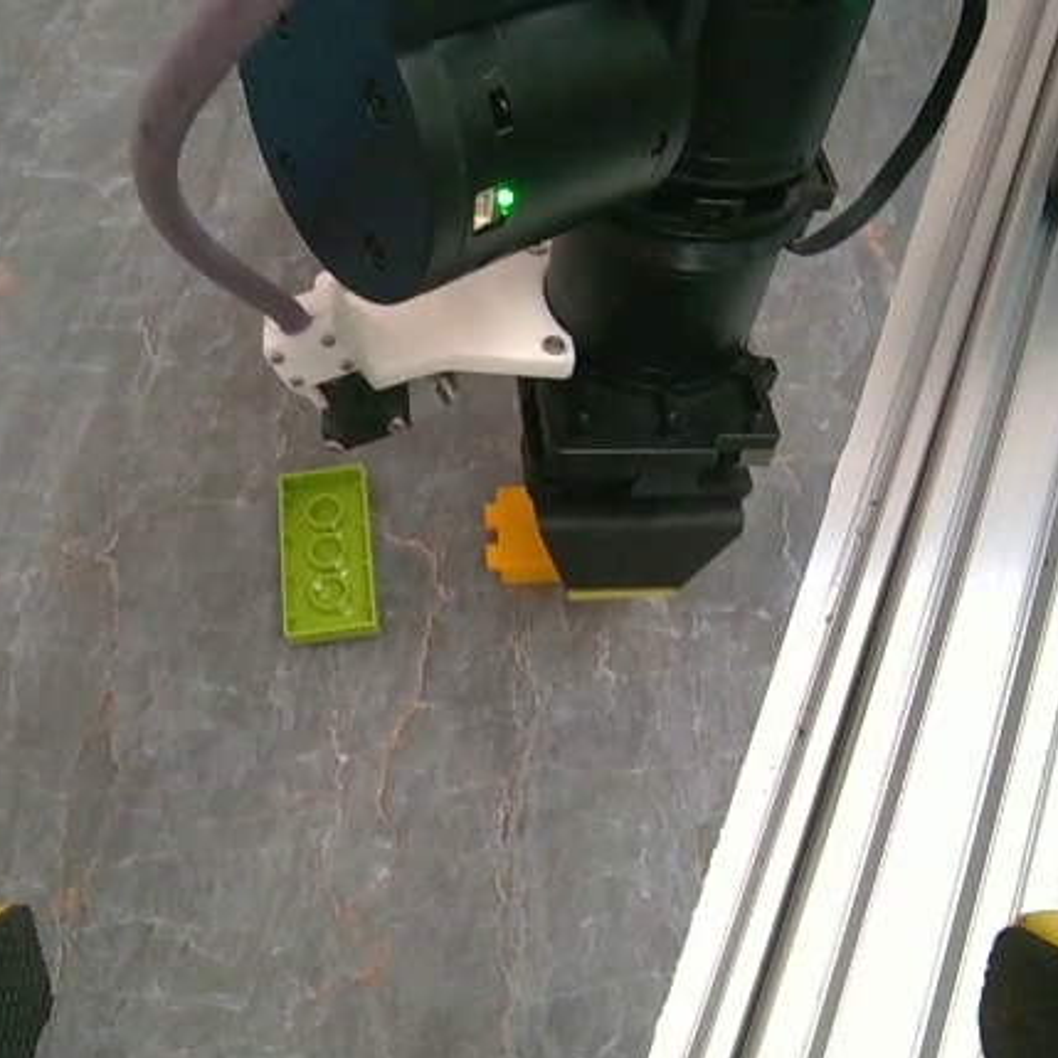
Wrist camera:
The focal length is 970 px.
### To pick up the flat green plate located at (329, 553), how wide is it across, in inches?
Around 1.3 in.

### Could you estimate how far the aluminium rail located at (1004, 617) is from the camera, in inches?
Around 13.1 in.

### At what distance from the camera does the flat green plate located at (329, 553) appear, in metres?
Around 0.345 m.

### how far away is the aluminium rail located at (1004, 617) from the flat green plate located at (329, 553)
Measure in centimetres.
Around 23.6 cm.

